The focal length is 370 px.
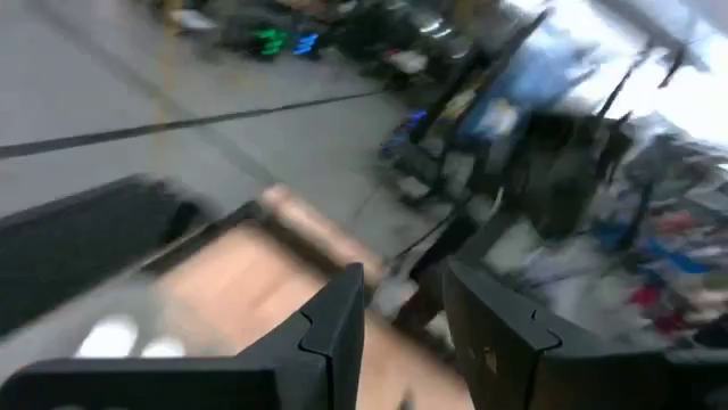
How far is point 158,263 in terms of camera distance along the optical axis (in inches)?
18.96

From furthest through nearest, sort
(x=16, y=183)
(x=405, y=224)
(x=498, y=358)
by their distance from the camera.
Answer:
(x=405, y=224) > (x=16, y=183) > (x=498, y=358)

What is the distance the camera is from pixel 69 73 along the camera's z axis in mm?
2132

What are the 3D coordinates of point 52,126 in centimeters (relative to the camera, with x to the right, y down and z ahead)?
(-149.6, -39.0, 173.5)

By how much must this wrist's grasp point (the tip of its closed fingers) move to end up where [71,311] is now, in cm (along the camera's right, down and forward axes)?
(-26.5, 6.9, 20.4)

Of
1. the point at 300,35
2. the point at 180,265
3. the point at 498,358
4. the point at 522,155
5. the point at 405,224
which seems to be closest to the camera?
the point at 498,358

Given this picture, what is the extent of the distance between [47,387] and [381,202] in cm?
341.9

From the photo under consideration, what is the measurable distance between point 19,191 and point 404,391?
5.391 ft

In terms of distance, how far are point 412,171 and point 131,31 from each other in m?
3.131

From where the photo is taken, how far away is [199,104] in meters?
2.793

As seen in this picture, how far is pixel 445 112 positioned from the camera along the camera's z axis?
3.943 feet

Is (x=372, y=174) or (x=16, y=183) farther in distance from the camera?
(x=372, y=174)

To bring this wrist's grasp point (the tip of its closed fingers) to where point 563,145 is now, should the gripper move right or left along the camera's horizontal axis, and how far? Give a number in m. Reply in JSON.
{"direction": "right", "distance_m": 0.182}

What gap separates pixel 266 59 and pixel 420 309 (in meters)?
4.776

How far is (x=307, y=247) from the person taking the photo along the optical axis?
699mm

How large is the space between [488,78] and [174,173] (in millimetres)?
1706

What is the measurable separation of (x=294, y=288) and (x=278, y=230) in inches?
4.96

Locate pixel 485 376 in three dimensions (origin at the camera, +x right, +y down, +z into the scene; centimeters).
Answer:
(2.5, 3.5, 7.7)

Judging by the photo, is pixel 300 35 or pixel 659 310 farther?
pixel 300 35

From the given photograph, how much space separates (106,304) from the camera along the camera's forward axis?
341 millimetres

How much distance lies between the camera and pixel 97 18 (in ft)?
9.402

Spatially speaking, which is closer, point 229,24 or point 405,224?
point 405,224

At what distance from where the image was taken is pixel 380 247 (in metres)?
2.781

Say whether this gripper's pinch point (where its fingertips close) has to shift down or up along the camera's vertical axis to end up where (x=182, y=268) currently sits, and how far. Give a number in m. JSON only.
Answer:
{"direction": "down", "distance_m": 0.063}

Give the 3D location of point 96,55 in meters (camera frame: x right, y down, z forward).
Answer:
(-1.824, -1.034, 2.453)

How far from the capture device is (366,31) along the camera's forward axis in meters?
5.068

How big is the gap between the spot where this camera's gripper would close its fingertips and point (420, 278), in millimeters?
574
